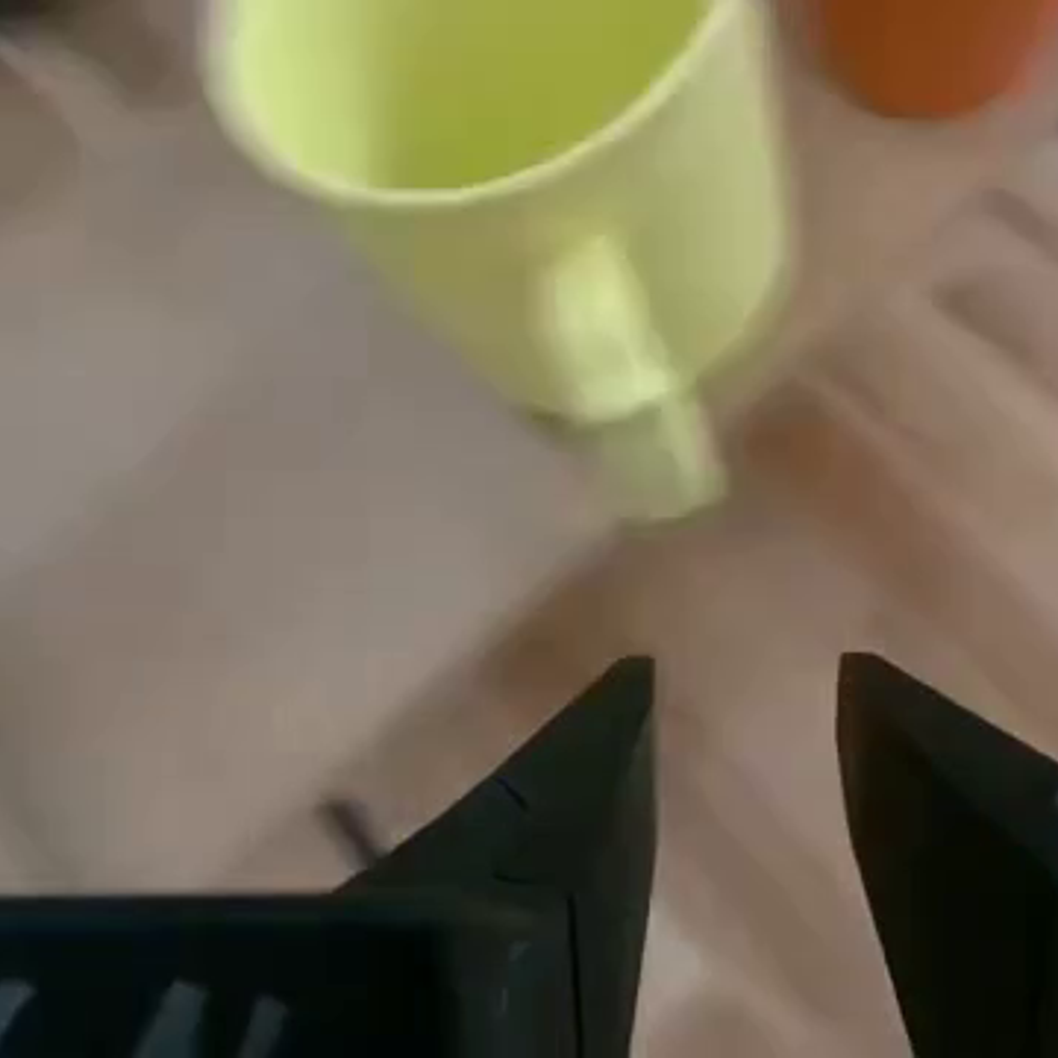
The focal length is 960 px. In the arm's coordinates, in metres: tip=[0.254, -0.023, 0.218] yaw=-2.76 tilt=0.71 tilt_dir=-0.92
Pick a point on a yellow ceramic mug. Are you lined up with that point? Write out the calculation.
Yellow ceramic mug: pixel (639, 251)
Where the gripper would land if lowered vertically: (853, 793)
Error right in the image: about -0.021 m
Error up in the image: about 0.077 m
Image right, in the arm's axes = (cos(yaw), sin(yaw)) = (cos(-2.76), sin(-2.76)) = (-0.928, -0.372)
Image up, in the arm's axes = (-sin(yaw), cos(yaw)) = (0.372, -0.928)
Move = error right * image right + error up * image up = -0.021 * (-0.928, -0.372) + 0.077 * (0.372, -0.928) = (0.048, -0.064) m
Goal = tip + move = (0.254, -0.023) + (0.048, -0.064) = (0.302, -0.087) m
Distance to move = sqrt(0.048^2 + (-0.064)^2) = 0.080 m
Lined up (within 0.02 m)? 0.080 >= 0.02, so no
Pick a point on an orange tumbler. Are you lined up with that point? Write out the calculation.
Orange tumbler: pixel (927, 57)
Where the gripper would land if lowered vertically: (853, 793)
Error right in the image: about 0.032 m
Error up in the image: about 0.145 m
Image right, in the arm's axes = (cos(yaw), sin(yaw)) = (cos(-2.76), sin(-2.76)) = (-0.928, -0.372)
Image up, in the arm's axes = (-sin(yaw), cos(yaw)) = (0.372, -0.928)
Move = error right * image right + error up * image up = 0.032 * (-0.928, -0.372) + 0.145 * (0.372, -0.928) = (0.024, -0.146) m
Goal = tip + move = (0.254, -0.023) + (0.024, -0.146) = (0.278, -0.169) m
Distance to move = sqrt(0.024^2 + (-0.146)^2) = 0.148 m
Lined up (within 0.02 m)? 0.148 >= 0.02, so no
